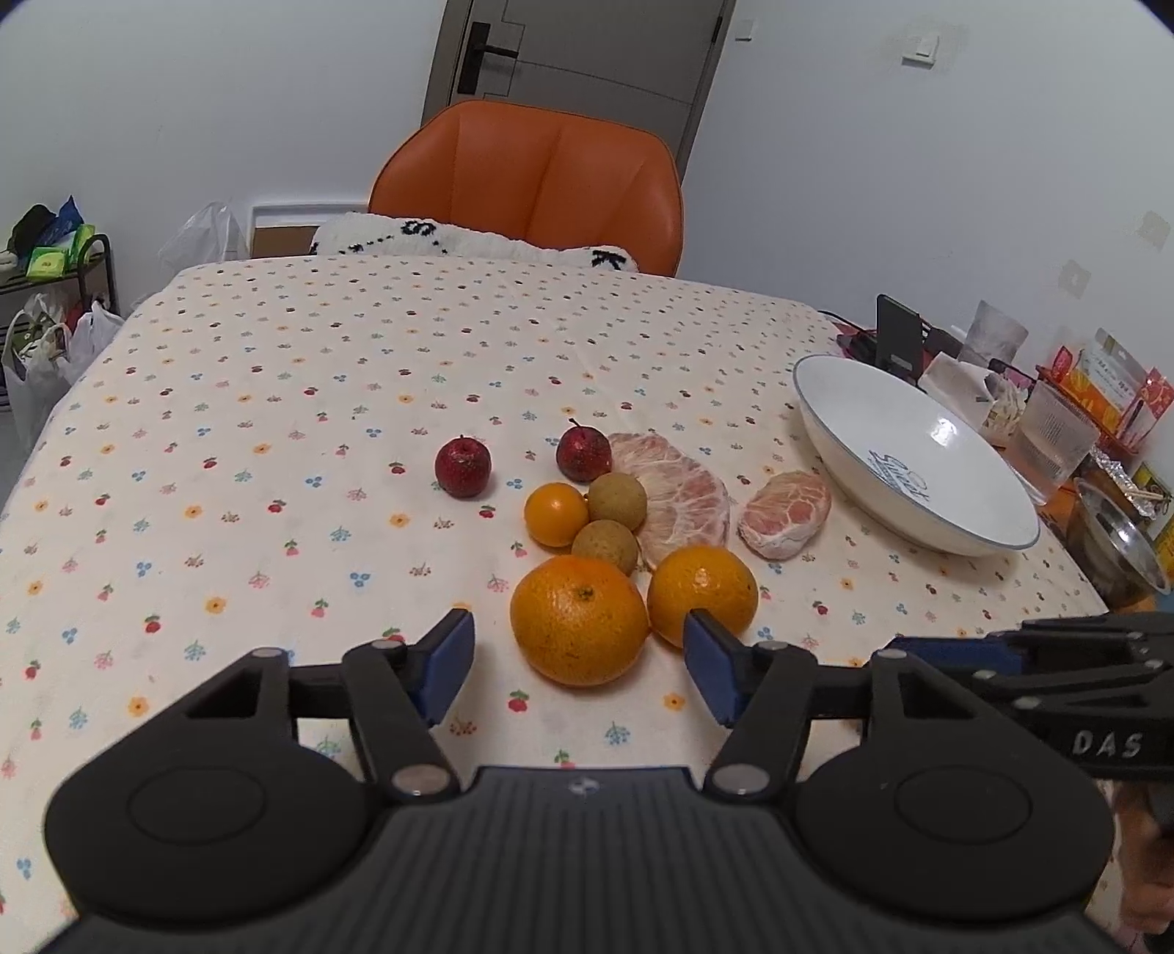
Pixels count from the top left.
> Can you measure the small orange citrus at pixel (556,514) to the flower-dotted tablecloth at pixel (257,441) in cm? Format: JSON
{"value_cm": 14.4}
> How wide do my fingers need to spread to hold the small orange citrus in cm? Format: JSON
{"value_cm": 2.3}
> Work out how far the small orange citrus is from the camera's viewpoint. Answer in cm. Format: JSON
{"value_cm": 20.5}
> How far back from the lens is the flower-dotted tablecloth in cm? Format: JSON
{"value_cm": 22.0}
